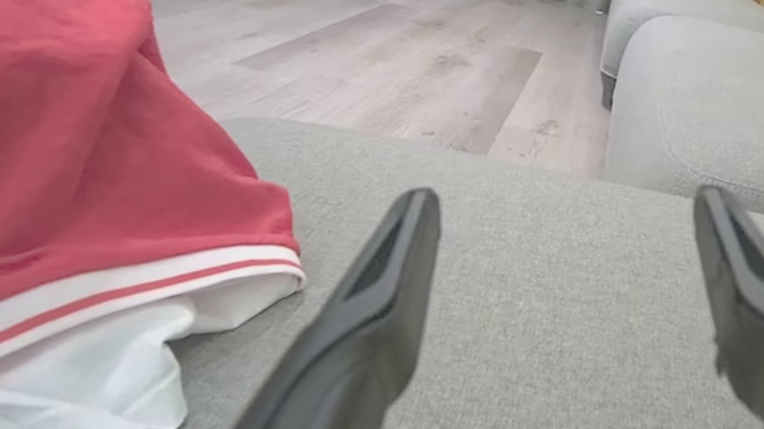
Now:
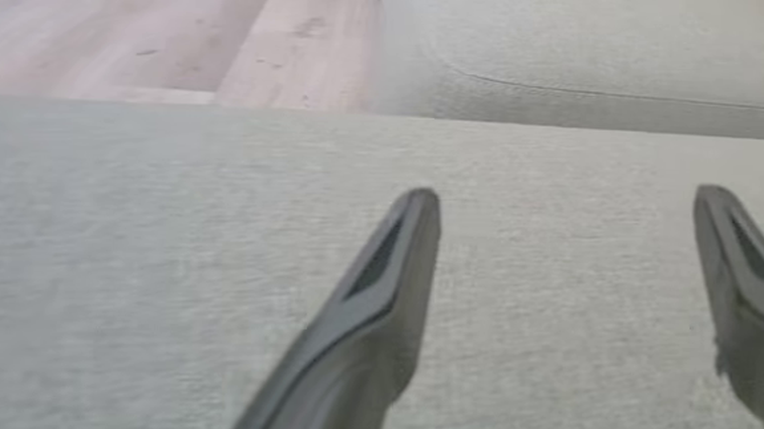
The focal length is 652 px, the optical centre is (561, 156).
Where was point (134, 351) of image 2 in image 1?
[563, 271]
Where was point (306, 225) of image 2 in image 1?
[629, 235]
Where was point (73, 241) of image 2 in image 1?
[519, 221]
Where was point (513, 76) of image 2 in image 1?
[735, 179]
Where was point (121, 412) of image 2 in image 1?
[565, 292]
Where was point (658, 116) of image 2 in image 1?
out of view
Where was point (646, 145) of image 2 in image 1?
out of view
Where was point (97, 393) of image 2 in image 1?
[553, 283]
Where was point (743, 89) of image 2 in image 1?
out of view
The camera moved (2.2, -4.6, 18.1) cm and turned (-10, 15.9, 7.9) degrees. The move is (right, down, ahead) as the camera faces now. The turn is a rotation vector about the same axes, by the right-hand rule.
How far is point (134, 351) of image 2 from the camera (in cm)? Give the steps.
In image 1: (563, 271)
Lens distortion: too large to triangulate
Depth by eye: about 17.4 cm
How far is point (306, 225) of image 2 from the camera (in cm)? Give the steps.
In image 1: (629, 235)
Lens distortion: small
Corrected for the turn = (629, 235) rotated by (10, -15.9, -7.9) degrees = (449, 123)
Parallax in x = 449 - 306 = 143 px
Pixels from centre = 449 - 561 = -112 px
Depth = (focal length * move right - pixels from centre * move ahead) / parallax = (652 * 2.2 - (-112) * 18.1) / 143 = (1434.4 - (-2027.2)) / 143 = 3461.6 / 143 = 24.2 cm
